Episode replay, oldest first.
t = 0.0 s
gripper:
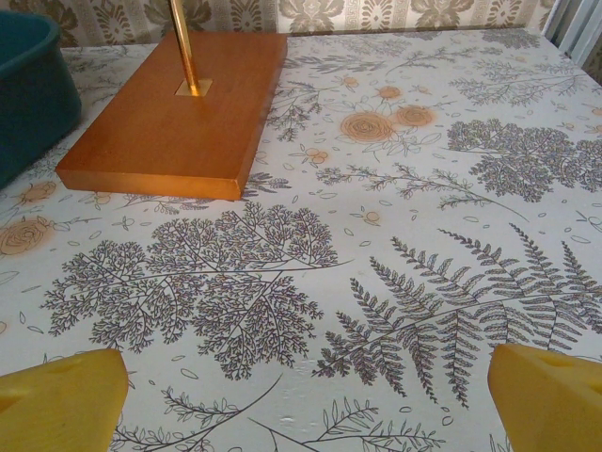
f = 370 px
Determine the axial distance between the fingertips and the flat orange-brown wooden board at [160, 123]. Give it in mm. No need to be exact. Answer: 199
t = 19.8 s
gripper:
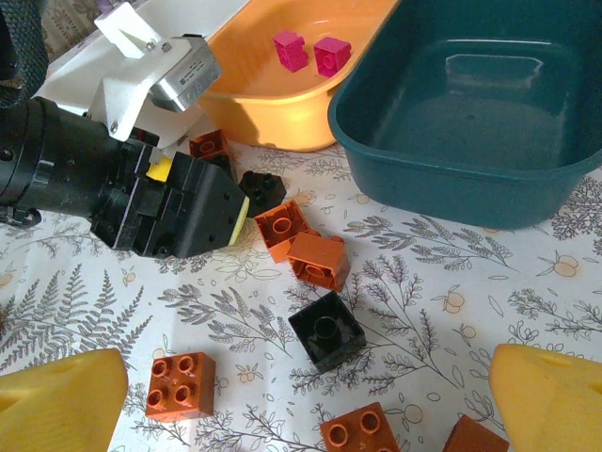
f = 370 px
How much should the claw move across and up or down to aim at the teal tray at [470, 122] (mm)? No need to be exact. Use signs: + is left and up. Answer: [-136, 22]
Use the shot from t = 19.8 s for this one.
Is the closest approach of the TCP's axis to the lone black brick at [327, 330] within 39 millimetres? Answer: No
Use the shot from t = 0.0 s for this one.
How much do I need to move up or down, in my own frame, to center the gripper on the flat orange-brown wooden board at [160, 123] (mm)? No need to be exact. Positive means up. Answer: 27
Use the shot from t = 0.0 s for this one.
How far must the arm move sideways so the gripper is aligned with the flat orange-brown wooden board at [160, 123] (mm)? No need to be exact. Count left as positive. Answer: 102
